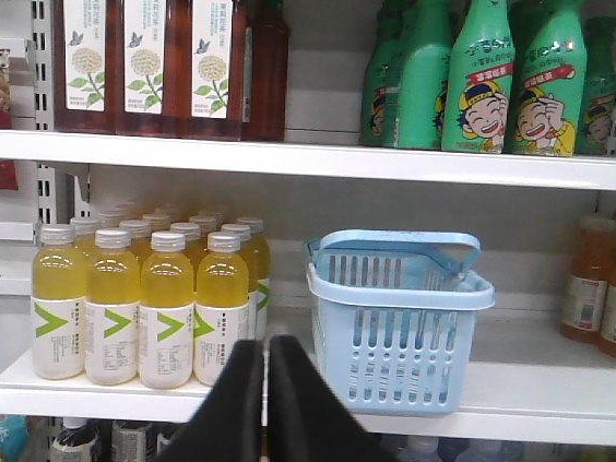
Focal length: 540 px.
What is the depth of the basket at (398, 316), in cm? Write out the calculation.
Physical span ≈ 20.4 cm
Edges: (396, 414), (401, 231)
Span in the image = sqrt((401 - 396)^2 + (414 - 231)^2) = 183 px
Depth = focal length * physical span / span in the image = 540 * 20.4 / 183 = 60.2 cm
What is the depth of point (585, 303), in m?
0.839
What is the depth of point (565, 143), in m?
0.604
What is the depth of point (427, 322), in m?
0.571
